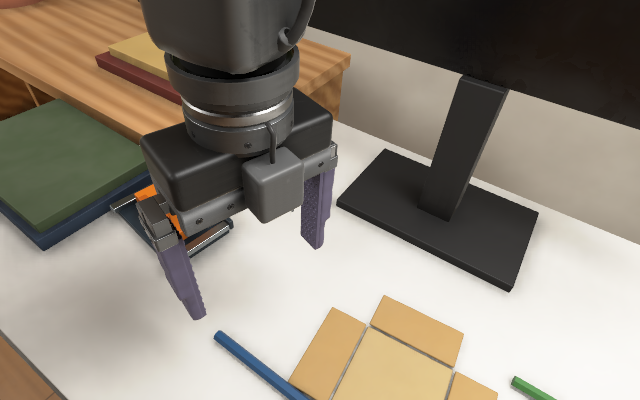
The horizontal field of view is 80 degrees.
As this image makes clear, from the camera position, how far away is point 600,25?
0.336 m

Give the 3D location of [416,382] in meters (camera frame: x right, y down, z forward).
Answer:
(0.100, 0.190, 0.399)

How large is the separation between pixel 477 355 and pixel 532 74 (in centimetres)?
30.5

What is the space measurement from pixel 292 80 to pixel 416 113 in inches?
42.03

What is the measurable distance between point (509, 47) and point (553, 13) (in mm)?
45

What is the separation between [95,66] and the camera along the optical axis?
72.6 centimetres

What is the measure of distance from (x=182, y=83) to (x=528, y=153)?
43.38 inches

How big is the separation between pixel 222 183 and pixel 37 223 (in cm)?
39.2

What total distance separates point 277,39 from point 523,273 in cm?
47.3

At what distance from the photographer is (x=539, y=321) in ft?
1.509

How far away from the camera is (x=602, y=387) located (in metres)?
0.408

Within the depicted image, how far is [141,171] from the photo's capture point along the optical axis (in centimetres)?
57.3

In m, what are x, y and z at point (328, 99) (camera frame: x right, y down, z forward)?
(0.019, -0.223, 0.851)

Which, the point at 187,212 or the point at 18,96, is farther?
the point at 18,96

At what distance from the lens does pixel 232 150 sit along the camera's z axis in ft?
0.683

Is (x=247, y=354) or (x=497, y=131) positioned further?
(x=497, y=131)

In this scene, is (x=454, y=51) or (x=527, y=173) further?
(x=527, y=173)

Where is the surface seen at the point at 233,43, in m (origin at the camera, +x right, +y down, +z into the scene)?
(-0.036, -0.066, 0.161)

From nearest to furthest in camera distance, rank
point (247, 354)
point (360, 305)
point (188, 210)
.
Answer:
point (188, 210), point (247, 354), point (360, 305)

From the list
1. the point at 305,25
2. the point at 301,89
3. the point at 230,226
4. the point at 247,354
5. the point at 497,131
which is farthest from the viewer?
the point at 497,131

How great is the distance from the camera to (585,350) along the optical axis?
437mm

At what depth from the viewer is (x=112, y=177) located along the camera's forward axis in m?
0.540

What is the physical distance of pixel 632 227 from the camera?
1028 millimetres
